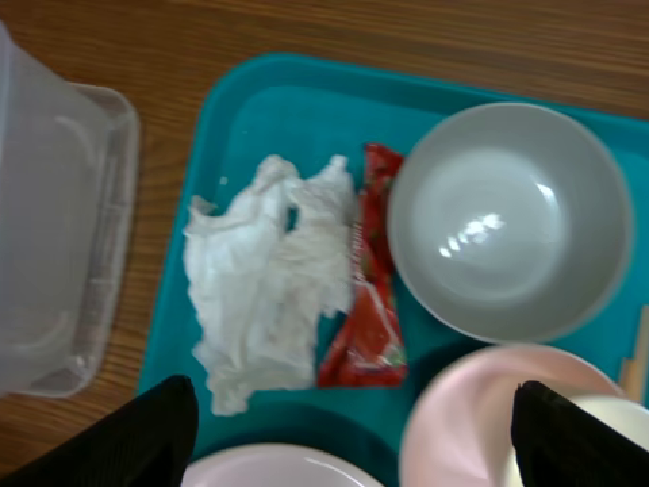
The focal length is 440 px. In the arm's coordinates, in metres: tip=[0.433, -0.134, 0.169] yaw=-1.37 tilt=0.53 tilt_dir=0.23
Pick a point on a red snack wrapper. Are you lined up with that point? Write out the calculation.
Red snack wrapper: pixel (372, 276)
Going straight down, the gripper lands at: (357, 326)
Error right in the image ≈ 0.007 m
Error up in the image ≈ 0.026 m
Image right, in the arm's axes = (cos(yaw), sin(yaw)) = (cos(-1.37), sin(-1.37)) = (0.199, -0.980)
Image up, in the arm's axes = (-sin(yaw), cos(yaw)) = (0.980, 0.199)
Move = error right × image right + error up × image up = 0.007 × (0.199, -0.980) + 0.026 × (0.980, 0.199) = (0.027, -0.002) m
Goal = tip + move = (0.433, -0.134) + (0.027, -0.002) = (0.460, -0.136) m
Distance to move = √(0.027² + (-0.002)²) = 0.027 m
Lined up (within 0.02 m)? 0.027 ≥ 0.02, so no
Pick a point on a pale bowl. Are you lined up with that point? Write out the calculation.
Pale bowl: pixel (506, 222)
Going straight down, the gripper lands at: (357, 326)
Error right in the image ≈ 0.086 m
Error up in the image ≈ 0.059 m
Image right, in the arm's axes = (cos(yaw), sin(yaw)) = (cos(-1.37), sin(-1.37)) = (0.199, -0.980)
Image up, in the arm's axes = (-sin(yaw), cos(yaw)) = (0.980, 0.199)
Move = error right × image right + error up × image up = 0.086 × (0.199, -0.980) + 0.059 × (0.980, 0.199) = (0.075, -0.073) m
Goal = tip + move = (0.433, -0.134) + (0.075, -0.073) = (0.508, -0.207) m
Distance to move = √(0.075² + (-0.073)²) = 0.105 m
Lined up (within 0.02 m)? 0.105 ≥ 0.02, so no
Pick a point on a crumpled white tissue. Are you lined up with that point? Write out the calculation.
Crumpled white tissue: pixel (261, 276)
Going straight down, the gripper lands at: (357, 326)
Error right in the image ≈ -0.051 m
Error up in the image ≈ 0.026 m
Image right, in the arm's axes = (cos(yaw), sin(yaw)) = (cos(-1.37), sin(-1.37)) = (0.199, -0.980)
Image up, in the arm's axes = (-sin(yaw), cos(yaw)) = (0.980, 0.199)
Move = error right × image right + error up × image up = -0.051 × (0.199, -0.980) + 0.026 × (0.980, 0.199) = (0.015, 0.055) m
Goal = tip + move = (0.433, -0.134) + (0.015, 0.055) = (0.448, -0.079) m
Distance to move = √(0.015² + 0.055²) = 0.057 m
Lined up (within 0.02 m)? 0.057 ≥ 0.02, so no
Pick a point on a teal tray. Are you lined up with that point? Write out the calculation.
Teal tray: pixel (261, 94)
Going straight down, the gripper lands at: (357, 326)
Error right in the image ≈ -0.063 m
Error up in the image ≈ 0.138 m
Image right, in the arm's axes = (cos(yaw), sin(yaw)) = (cos(-1.37), sin(-1.37)) = (0.199, -0.980)
Image up, in the arm's axes = (-sin(yaw), cos(yaw)) = (0.980, 0.199)
Move = error right × image right + error up × image up = -0.063 × (0.199, -0.980) + 0.138 × (0.980, 0.199) = (0.123, 0.089) m
Goal = tip + move = (0.433, -0.134) + (0.123, 0.089) = (0.556, -0.045) m
Distance to move = √(0.123² + 0.089²) = 0.152 m
Lined up (within 0.02 m)? 0.152 ≥ 0.02, so no
